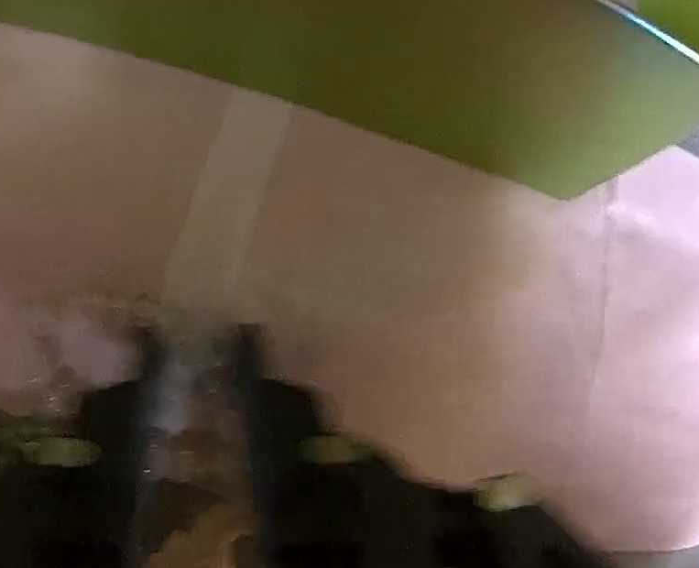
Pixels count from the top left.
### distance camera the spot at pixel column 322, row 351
~13.1 centimetres

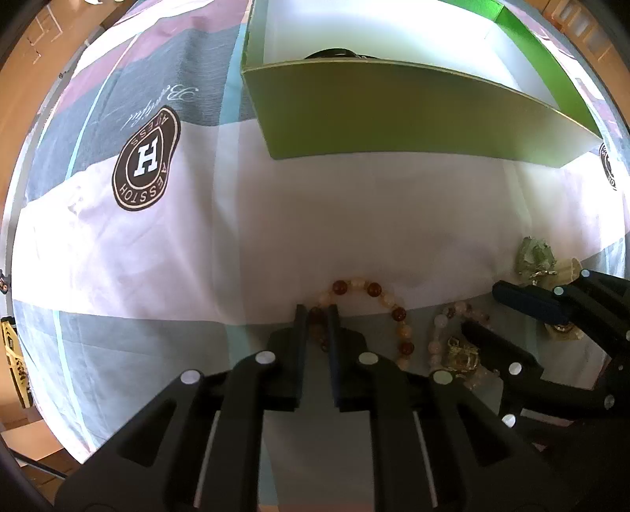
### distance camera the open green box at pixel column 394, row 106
~9.4 centimetres

